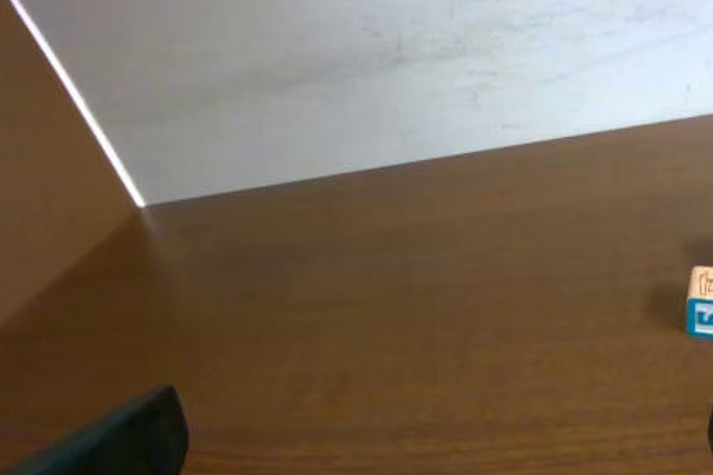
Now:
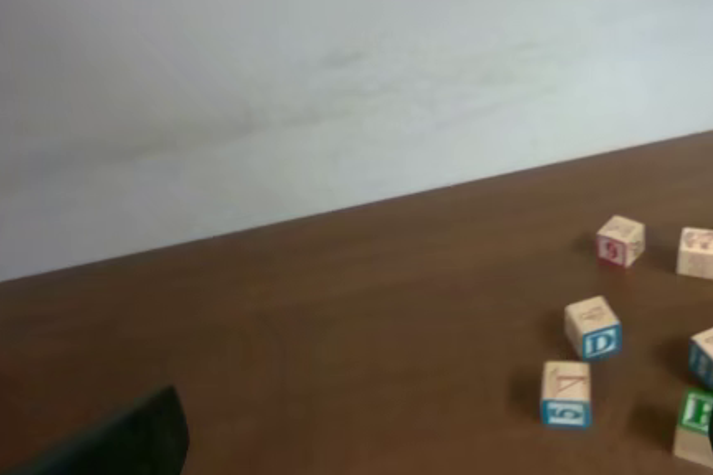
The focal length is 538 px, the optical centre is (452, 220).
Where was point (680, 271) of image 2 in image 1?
out of view
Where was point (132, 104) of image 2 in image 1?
[300, 34]
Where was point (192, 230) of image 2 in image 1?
[338, 163]
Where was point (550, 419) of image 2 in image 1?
[696, 327]
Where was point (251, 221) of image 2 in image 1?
[392, 159]
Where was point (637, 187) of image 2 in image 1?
out of view
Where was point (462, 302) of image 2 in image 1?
[599, 226]
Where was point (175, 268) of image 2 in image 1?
[320, 194]
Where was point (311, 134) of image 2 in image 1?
[456, 69]
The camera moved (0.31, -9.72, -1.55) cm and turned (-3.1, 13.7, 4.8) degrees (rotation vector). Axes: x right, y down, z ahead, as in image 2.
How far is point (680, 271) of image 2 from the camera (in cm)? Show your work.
Match in image 1: out of view, so can't triangulate
Depth ~ 45.1 cm
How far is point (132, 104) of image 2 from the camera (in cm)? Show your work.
Match in image 1: (300, 34)
Lens distortion: small
Without the rotation = (300, 34) rotated by (3.1, -13.7, -4.8) degrees = (123, -1)
Parallax in y = -1 - 104 = -105 px
Pixels from centre = -1 - 220 = -221 px
Depth = (focal length * move down - pixels from centre * move ahead) / parallax = (538 * (-9.72) - (-221) * (-1.55)) / (-105) = (-5229.36 - 342.55) / (-105) = -5571.91 / (-105) = 53.1 cm
